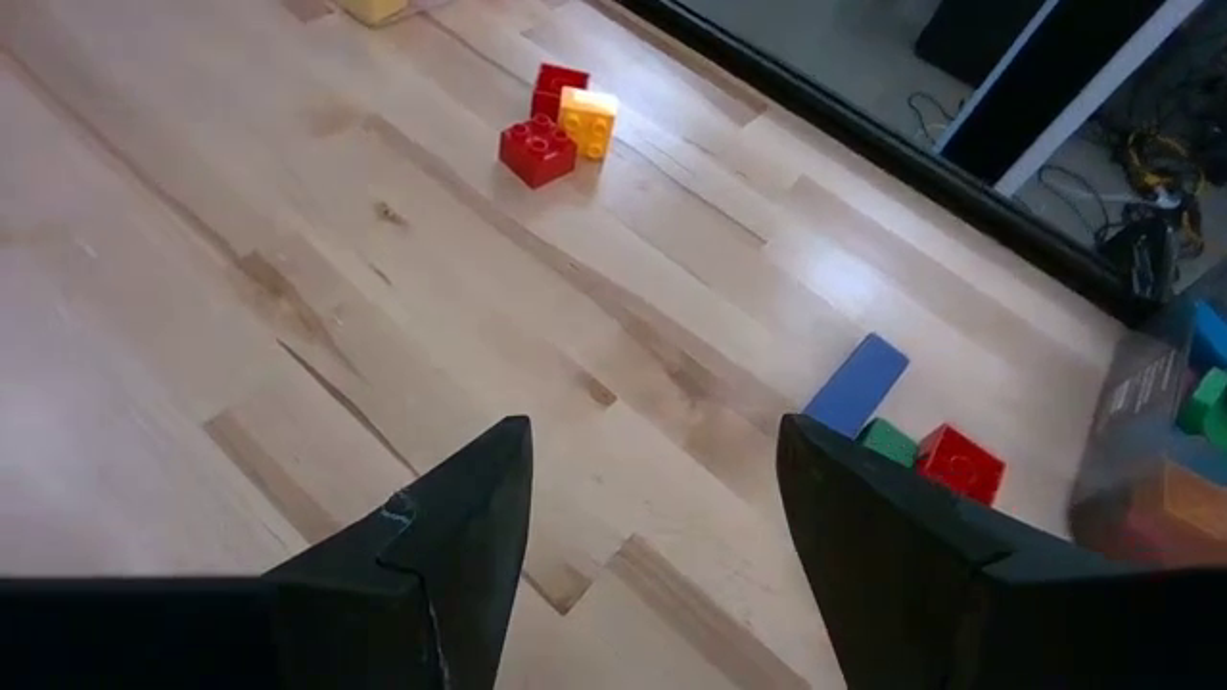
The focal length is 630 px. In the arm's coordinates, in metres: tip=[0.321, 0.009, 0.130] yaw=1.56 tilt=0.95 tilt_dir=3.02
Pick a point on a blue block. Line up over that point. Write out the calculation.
Blue block: pixel (846, 403)
Spot straight below the gripper: (576, 606)
Gap right in the picture ≈ 0.123 m
Gap up in the picture ≈ 0.092 m
Picture right, in the arm's axes = (cos(yaw), sin(yaw)) = (cos(1.56), sin(1.56)) = (0.011, 1.000)
Picture up, in the arm's axes = (-sin(yaw), cos(yaw)) = (-1.000, 0.011)
Move = gap right × picture right + gap up × picture up = 0.123 × (0.011, 1.000) + 0.092 × (-1.000, 0.011) = (-0.091, 0.124) m
New position = tip + move = (0.321, 0.009) + (-0.091, 0.124) = (0.230, 0.133) m
Length of the move = √((-0.091)² + 0.124²) = 0.154 m
Already lined up (within 0.02 m)? 0.154 ≥ 0.02, so no
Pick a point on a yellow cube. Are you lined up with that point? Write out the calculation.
Yellow cube: pixel (589, 108)
Spot straight below the gripper: (576, 606)
Gap right in the picture ≈ -0.006 m, after correcting for the viewing angle (in raw pixels, the point is right of the landing spot)
Gap up in the picture ≈ 0.259 m
Picture right, in the arm's axes = (cos(yaw), sin(yaw)) = (cos(1.56), sin(1.56)) = (0.011, 1.000)
Picture up, in the arm's axes = (-sin(yaw), cos(yaw)) = (-1.000, 0.011)
Move = gap right × picture right + gap up × picture up = -0.006 × (0.011, 1.000) + 0.259 × (-1.000, 0.011) = (-0.259, -0.003) m
New position = tip + move = (0.321, 0.009) + (-0.259, -0.003) = (0.062, 0.006) m
Length of the move = √((-0.259)² + (-0.003)²) = 0.259 m
Lined up (within 0.02 m)? 0.259 ≥ 0.02, so no
